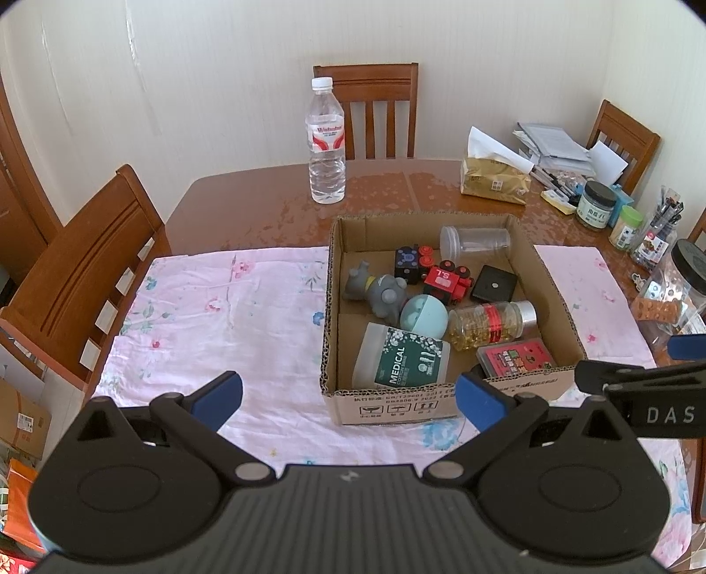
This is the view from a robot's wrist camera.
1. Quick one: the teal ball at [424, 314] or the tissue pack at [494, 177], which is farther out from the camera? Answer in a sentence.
The tissue pack, it's more distant.
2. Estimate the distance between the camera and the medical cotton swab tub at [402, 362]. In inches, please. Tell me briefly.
Somewhere near 11.2 in.
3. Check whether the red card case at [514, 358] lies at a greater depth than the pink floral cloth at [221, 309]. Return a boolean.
false
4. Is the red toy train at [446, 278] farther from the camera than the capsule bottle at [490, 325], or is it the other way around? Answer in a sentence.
The red toy train is the more distant one.
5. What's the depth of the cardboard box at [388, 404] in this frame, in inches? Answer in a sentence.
The camera is 10.3 in from the cardboard box at [388, 404].
